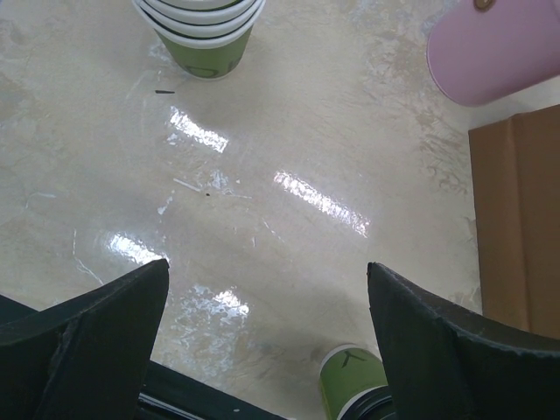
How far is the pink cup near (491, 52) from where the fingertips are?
roughly 27.0 centimetres

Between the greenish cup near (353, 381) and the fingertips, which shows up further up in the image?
In the image, the fingertips appear further up.

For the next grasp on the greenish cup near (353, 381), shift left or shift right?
I'd say right.

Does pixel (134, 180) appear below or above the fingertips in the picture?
Pixel (134, 180) appears above the fingertips in the picture.

